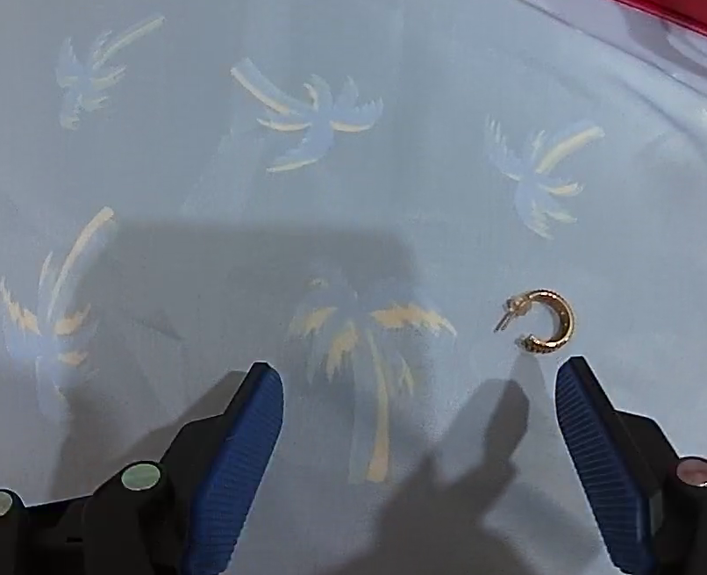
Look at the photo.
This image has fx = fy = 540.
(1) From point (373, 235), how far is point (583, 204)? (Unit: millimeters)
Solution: Straight line: 68mm.
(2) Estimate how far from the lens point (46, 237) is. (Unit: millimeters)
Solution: Close to 143mm.
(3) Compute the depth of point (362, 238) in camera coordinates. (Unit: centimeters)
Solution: Around 14.8cm.
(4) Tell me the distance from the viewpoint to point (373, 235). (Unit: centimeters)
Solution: Maybe 14.9cm.
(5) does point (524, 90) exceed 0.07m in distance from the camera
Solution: yes
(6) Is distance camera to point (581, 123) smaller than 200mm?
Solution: yes
